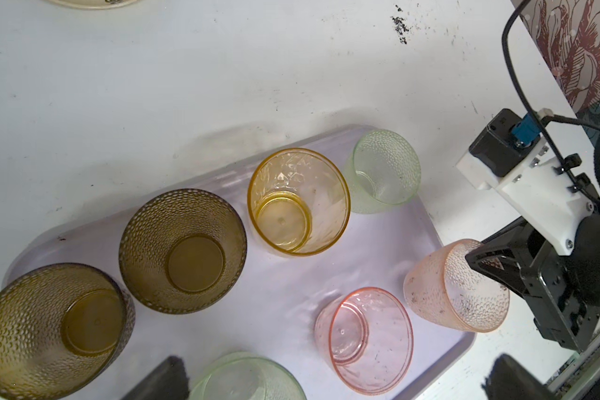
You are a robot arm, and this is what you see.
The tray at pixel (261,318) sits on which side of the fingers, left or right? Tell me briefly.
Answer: The tray lies to the gripper's left.
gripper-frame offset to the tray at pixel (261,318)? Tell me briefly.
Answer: Go 71 mm left, 151 mm down and 155 mm forward.
